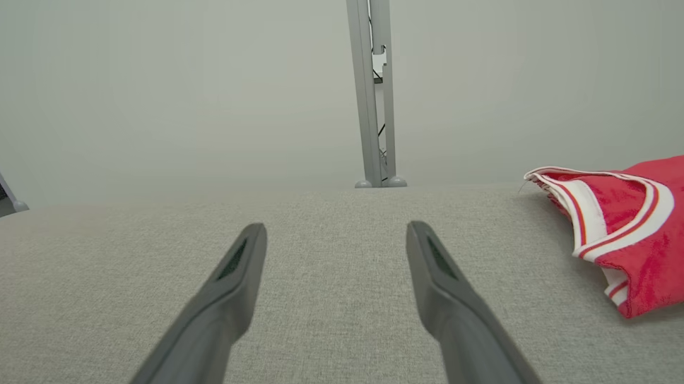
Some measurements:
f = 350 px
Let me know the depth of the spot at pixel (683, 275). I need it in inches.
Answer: about 8.4 inches
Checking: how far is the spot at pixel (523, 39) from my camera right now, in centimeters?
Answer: about 59.6 centimeters
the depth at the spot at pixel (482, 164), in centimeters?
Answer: about 70.9 centimeters
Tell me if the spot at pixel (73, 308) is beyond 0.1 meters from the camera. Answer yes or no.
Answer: yes
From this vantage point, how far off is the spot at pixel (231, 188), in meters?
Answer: about 0.814 meters
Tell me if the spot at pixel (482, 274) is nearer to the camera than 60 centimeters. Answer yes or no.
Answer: yes
